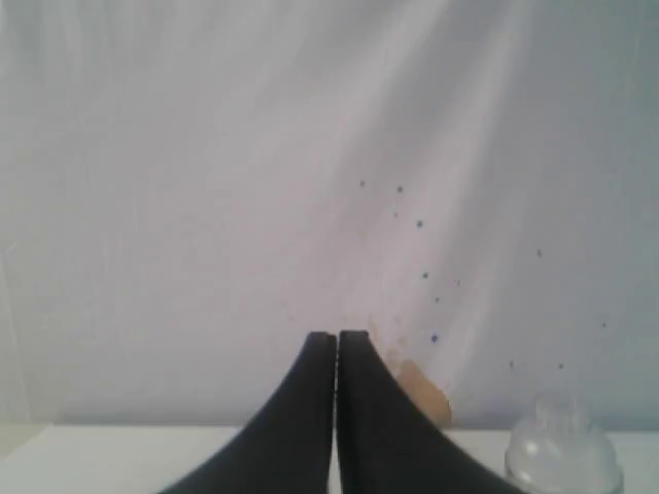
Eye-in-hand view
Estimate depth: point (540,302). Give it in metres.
About 0.752 metres

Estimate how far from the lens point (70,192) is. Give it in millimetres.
About 807 millimetres

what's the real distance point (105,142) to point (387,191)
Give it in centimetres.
About 44.0 centimetres

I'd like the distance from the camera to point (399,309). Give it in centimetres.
About 77.9 centimetres

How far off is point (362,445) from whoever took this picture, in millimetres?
About 73 millimetres

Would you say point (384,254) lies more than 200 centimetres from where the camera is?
No

